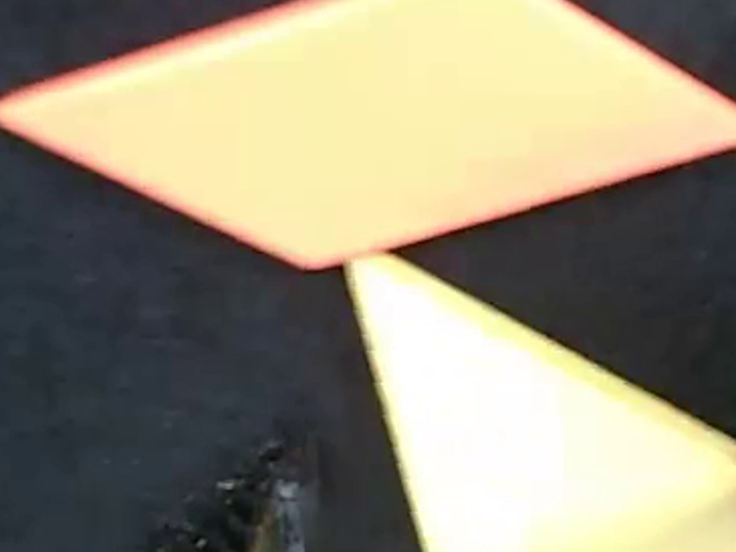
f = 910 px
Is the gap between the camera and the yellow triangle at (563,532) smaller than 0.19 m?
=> yes
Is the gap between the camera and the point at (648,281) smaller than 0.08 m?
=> no
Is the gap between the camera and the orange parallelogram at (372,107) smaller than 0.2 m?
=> yes
